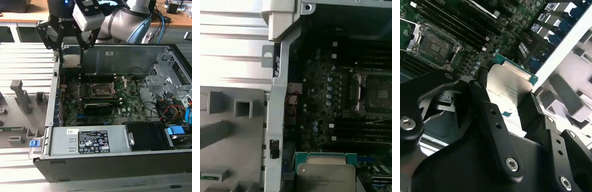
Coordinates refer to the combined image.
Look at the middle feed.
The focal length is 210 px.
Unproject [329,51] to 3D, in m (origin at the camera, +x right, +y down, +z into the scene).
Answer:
(0.057, -0.077, 0.355)

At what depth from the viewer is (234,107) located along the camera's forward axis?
34.5 cm

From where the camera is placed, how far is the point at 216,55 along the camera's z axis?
0.391 m

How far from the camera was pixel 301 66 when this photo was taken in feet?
1.185

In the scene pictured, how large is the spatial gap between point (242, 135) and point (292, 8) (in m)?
0.251

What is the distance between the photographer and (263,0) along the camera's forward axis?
21.8 cm

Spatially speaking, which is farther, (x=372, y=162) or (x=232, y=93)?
(x=232, y=93)

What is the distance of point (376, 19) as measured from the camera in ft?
0.852

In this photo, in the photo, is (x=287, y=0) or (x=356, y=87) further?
(x=356, y=87)

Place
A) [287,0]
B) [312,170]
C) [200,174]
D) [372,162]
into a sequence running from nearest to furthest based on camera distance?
1. [312,170]
2. [287,0]
3. [372,162]
4. [200,174]

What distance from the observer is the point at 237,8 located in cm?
38.8

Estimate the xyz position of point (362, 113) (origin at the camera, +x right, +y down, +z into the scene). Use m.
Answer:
(0.115, 0.030, 0.348)

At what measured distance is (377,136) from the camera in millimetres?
346

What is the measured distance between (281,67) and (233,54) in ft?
0.639

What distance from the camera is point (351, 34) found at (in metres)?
0.334

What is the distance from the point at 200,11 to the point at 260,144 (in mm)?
265

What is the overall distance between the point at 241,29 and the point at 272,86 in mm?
211
